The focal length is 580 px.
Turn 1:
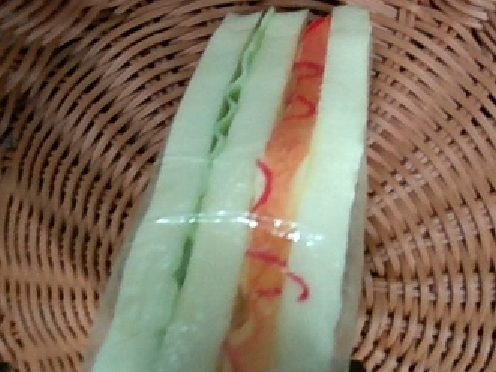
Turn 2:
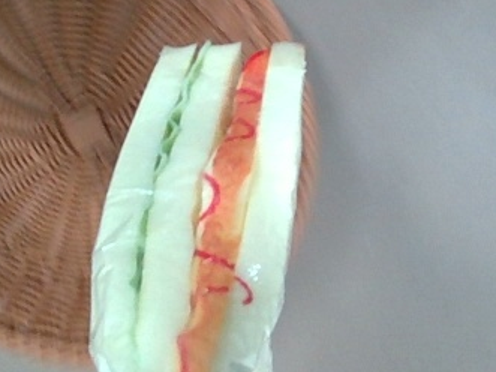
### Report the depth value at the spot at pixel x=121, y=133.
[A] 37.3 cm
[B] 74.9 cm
[A] 37.3 cm

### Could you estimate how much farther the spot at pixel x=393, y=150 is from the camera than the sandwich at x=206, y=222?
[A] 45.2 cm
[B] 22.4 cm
[B] 22.4 cm

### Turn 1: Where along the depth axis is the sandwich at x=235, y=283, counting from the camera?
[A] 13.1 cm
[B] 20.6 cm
[A] 13.1 cm

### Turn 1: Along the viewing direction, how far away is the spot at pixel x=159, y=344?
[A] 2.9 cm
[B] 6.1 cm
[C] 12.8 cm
[C] 12.8 cm

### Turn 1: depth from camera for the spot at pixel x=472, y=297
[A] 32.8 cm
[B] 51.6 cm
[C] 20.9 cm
[C] 20.9 cm

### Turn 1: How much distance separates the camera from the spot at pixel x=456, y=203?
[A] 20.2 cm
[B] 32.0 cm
[A] 20.2 cm

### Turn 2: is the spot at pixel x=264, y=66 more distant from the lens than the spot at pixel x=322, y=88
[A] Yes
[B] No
[B] No

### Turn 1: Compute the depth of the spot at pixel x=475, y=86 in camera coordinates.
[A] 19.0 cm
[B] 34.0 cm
[A] 19.0 cm

